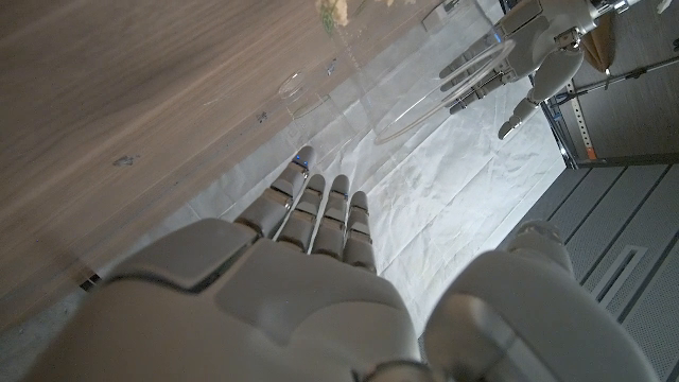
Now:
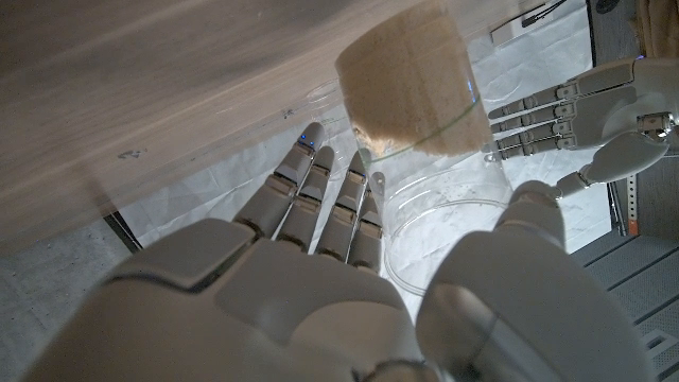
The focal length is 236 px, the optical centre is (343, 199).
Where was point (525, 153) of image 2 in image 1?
[479, 96]
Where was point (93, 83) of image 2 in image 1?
[113, 36]
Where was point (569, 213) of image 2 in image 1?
[529, 161]
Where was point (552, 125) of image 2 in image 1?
[493, 67]
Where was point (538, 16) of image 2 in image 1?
[456, 0]
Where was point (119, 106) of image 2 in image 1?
[127, 77]
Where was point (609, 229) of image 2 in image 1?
[564, 167]
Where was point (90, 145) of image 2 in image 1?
[93, 139]
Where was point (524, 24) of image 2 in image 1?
[447, 9]
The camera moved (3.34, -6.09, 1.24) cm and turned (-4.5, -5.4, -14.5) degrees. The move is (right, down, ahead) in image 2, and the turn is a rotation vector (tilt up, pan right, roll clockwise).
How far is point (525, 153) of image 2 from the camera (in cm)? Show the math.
Match in image 1: (479, 96)
Lens distortion: small, but non-square pixels can throw off triangulation
Estimated depth: about 36.3 cm
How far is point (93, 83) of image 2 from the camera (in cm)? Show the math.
Match in image 1: (113, 36)
Lens distortion: small, but non-square pixels can throw off triangulation
Estimated depth: about 10.7 cm
